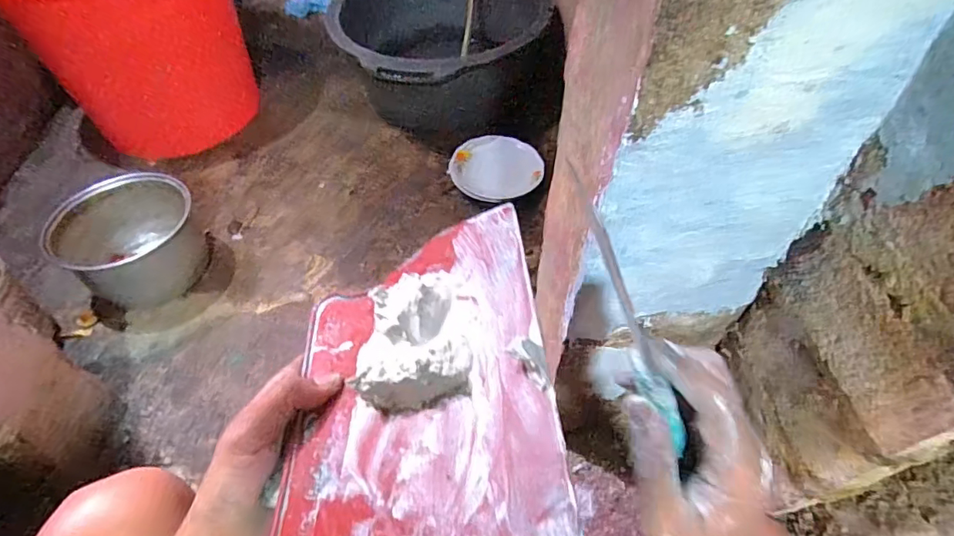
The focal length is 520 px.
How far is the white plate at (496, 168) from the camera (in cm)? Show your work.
Edge pixels: (447, 168), (545, 168)
Actual size ≈ 22.6 cm
Size in pixels = 545 - 447 = 98 px
Depth = focal length * actual size / size in pixels = 520 * 22.6 / 98 = 119.9 cm
